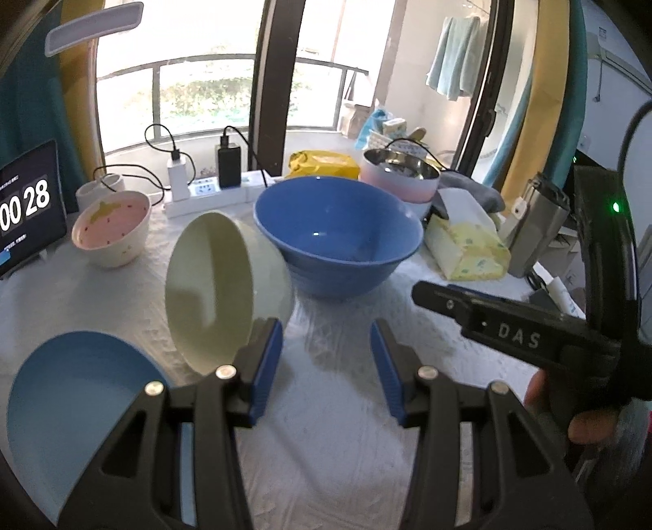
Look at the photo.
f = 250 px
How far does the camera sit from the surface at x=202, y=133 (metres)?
1.569
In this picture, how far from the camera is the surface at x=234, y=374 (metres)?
0.078
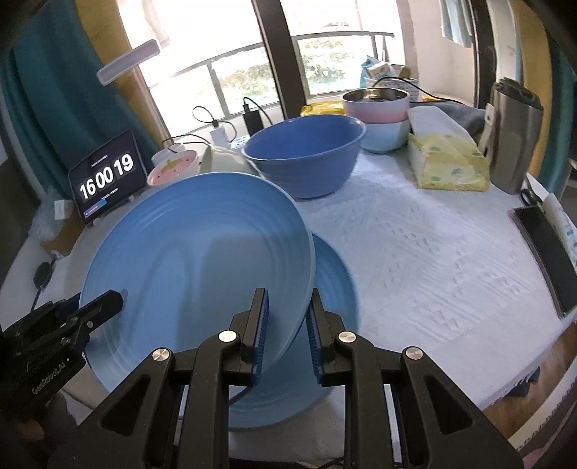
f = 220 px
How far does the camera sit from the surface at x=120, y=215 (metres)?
0.434
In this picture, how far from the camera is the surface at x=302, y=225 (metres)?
0.143
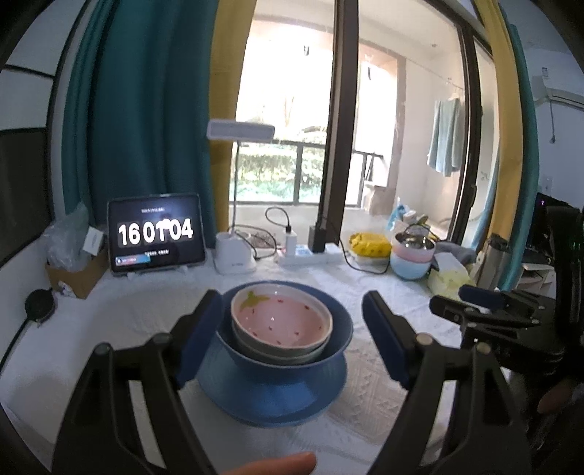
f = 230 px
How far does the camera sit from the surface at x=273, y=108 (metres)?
1.759
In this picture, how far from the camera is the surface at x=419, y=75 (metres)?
1.850
